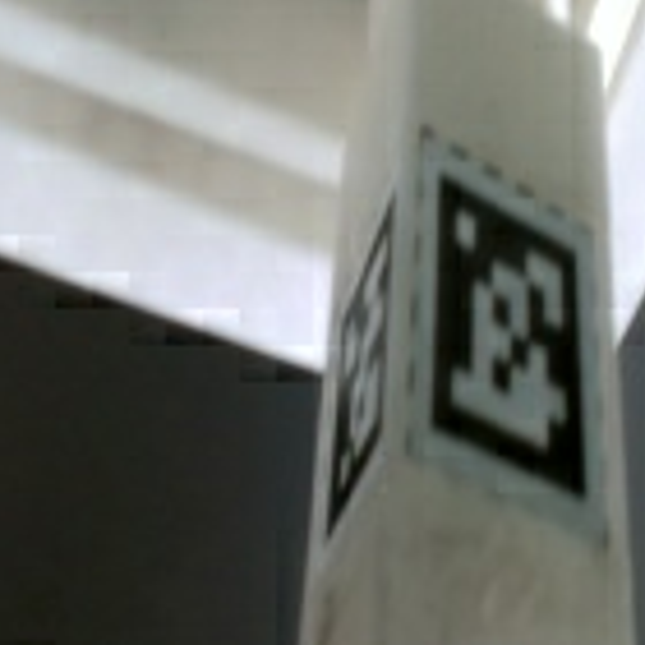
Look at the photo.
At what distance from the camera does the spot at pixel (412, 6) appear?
100 mm

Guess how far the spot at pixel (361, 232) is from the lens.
104 mm

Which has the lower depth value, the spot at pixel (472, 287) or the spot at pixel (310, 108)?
The spot at pixel (472, 287)

